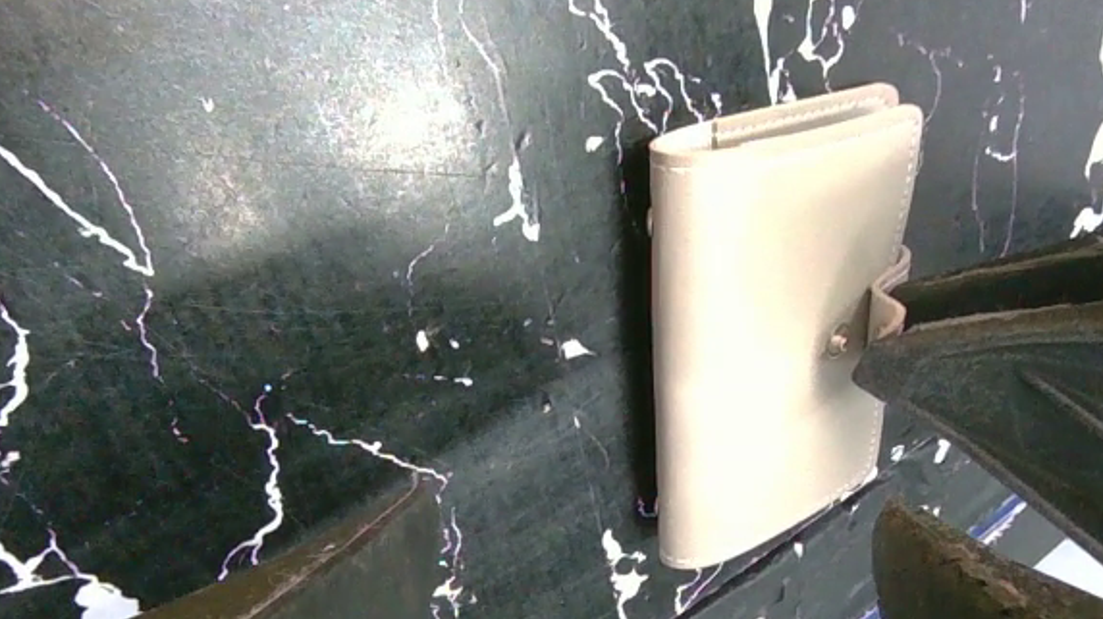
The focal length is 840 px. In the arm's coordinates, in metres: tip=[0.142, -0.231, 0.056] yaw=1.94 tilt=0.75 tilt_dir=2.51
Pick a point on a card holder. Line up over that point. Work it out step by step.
Card holder: at (781, 182)
Where the gripper would land: (527, 414)
Gap right in the picture ≈ 0.052 m
Gap up in the picture ≈ 0.045 m
Picture right, in the arm's axes = (cos(yaw), sin(yaw)) = (cos(1.94), sin(1.94)) = (-0.361, 0.933)
Picture up, in the arm's axes = (-sin(yaw), cos(yaw)) = (-0.933, -0.361)
Move = gap right × picture right + gap up × picture up = 0.052 × (-0.361, 0.933) + 0.045 × (-0.933, -0.361) = (-0.061, 0.032) m
Goal = tip + move = (0.142, -0.231) + (-0.061, 0.032) = (0.081, -0.199) m
Length of the move = √((-0.061)² + 0.032²) = 0.069 m
Lined up already (within 0.02 m)? 0.069 ≥ 0.02, so no
